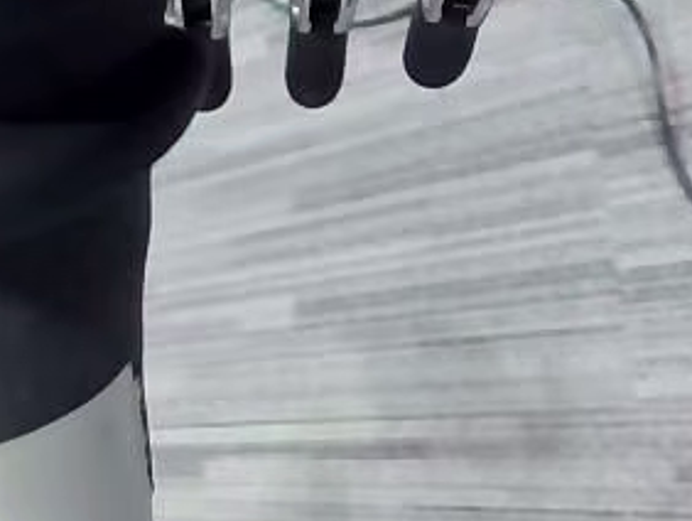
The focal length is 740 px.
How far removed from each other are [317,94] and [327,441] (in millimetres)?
556

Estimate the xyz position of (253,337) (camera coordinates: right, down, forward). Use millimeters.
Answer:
(-100, 83, 796)

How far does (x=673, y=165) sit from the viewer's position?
0.665 metres

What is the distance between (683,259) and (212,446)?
476 mm

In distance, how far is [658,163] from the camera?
670 mm

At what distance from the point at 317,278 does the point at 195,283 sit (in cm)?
16.0

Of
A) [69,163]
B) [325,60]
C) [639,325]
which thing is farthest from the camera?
[639,325]

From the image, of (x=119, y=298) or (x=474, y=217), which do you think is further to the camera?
(x=474, y=217)

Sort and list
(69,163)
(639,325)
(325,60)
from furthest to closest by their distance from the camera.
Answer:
(639,325) > (325,60) > (69,163)

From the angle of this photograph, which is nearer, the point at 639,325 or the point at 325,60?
the point at 325,60

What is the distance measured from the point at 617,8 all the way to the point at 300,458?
514 mm

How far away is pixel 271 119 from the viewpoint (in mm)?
856

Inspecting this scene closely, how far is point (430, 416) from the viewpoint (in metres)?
0.696

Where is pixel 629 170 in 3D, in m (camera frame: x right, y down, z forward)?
(0.237, -0.078, 0.678)

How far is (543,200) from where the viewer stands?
70.2cm

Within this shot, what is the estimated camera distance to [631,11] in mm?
710

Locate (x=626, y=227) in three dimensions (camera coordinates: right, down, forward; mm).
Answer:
(231, -29, 669)

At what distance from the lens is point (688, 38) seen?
684 millimetres

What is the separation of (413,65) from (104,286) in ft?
0.518

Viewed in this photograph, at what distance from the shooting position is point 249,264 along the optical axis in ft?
2.689

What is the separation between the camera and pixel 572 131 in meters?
0.705

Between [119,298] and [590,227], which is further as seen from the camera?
[590,227]

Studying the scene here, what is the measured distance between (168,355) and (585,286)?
0.447 metres
